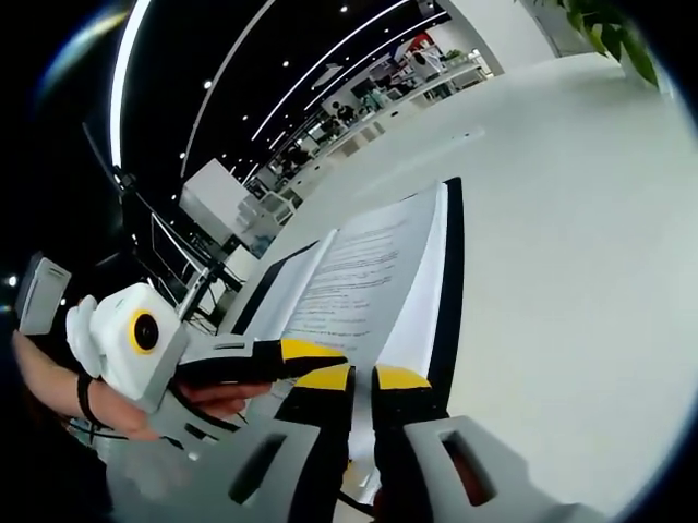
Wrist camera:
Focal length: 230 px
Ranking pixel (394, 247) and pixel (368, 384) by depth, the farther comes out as pixel (394, 247).
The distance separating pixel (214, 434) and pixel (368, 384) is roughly 11 centimetres.
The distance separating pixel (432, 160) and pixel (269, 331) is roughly 35 centimetres.
